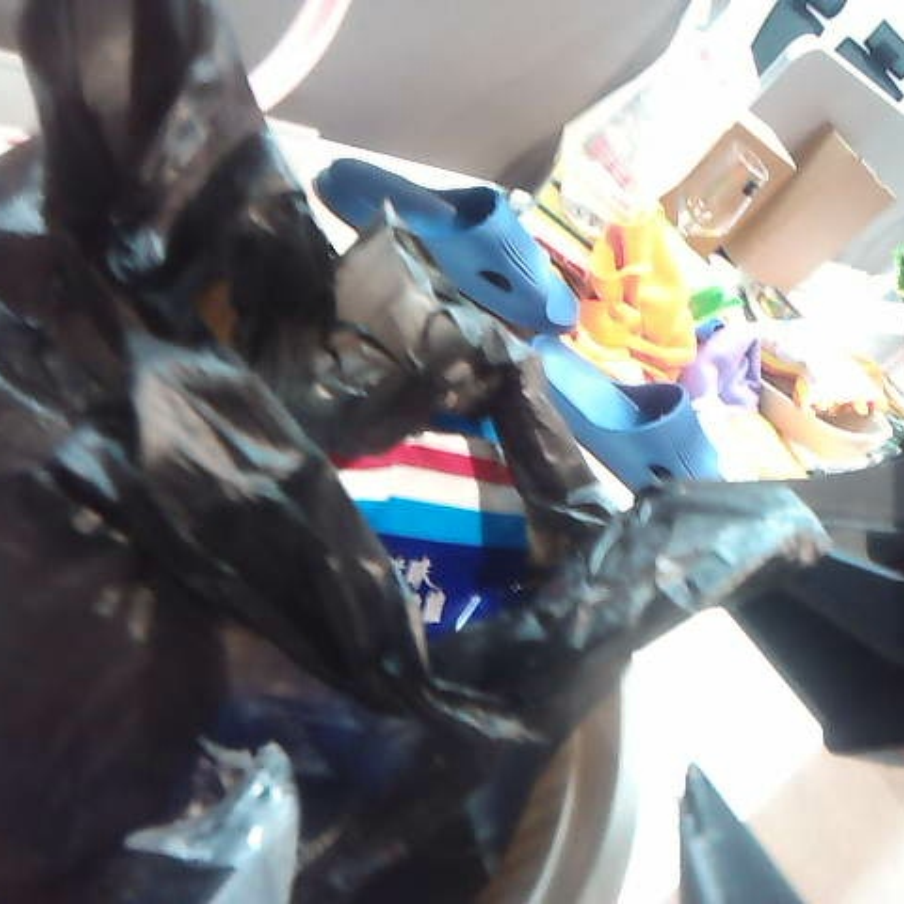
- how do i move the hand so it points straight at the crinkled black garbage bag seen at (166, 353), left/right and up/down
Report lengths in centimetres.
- 4.6 centimeters left, then 3.4 centimeters up
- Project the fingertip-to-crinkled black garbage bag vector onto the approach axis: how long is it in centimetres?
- 4.6 centimeters
